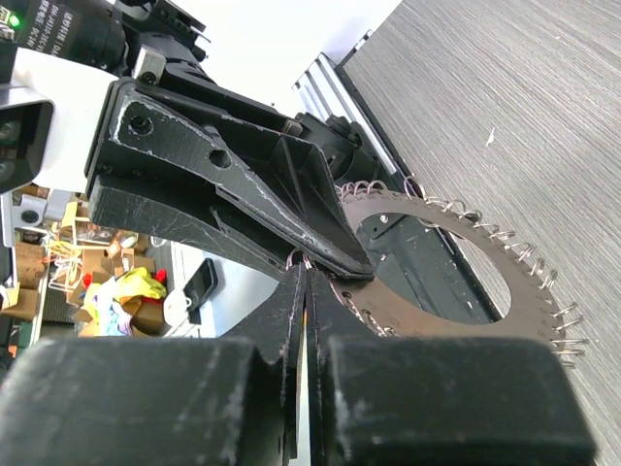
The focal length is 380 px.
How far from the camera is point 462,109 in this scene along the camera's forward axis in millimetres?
479

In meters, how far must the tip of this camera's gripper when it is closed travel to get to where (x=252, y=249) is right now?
0.034

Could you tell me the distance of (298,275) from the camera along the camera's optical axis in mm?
135

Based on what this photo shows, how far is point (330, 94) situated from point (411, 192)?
275 millimetres

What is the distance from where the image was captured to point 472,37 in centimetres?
49.6

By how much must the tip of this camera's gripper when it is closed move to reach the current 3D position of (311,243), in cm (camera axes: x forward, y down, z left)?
(1.2, -1.3, -0.3)

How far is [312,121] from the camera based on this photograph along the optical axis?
449 mm

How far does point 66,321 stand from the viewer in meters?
3.318

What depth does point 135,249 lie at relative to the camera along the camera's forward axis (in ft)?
10.144

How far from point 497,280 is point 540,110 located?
0.191m

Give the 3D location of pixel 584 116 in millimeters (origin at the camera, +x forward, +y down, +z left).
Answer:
(377, -117, -274)

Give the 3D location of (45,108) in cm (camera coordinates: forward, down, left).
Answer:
(14.6, -4.8, 10.4)

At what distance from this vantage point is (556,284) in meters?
0.357

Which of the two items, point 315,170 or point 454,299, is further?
point 454,299

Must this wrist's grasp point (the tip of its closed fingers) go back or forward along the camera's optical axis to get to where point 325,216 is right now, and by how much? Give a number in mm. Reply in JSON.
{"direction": "forward", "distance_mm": 31}

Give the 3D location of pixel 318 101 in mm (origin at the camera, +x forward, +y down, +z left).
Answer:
(691, -238, -12)

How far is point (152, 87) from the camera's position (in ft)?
0.497

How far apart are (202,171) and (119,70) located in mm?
98

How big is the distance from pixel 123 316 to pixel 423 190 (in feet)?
7.897

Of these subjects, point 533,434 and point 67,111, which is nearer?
point 533,434

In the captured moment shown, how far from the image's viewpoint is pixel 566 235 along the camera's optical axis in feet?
1.187

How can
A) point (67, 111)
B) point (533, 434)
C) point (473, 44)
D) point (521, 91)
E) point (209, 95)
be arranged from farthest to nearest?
point (473, 44), point (521, 91), point (209, 95), point (67, 111), point (533, 434)

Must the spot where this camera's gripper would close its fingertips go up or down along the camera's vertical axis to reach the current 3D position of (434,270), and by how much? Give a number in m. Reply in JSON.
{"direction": "down", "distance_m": 0.027}

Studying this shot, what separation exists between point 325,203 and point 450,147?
34.5 centimetres

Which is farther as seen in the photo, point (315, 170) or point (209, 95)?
point (315, 170)

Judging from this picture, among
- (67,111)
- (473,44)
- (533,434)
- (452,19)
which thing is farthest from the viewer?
(452,19)

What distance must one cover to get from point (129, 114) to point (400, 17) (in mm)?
586
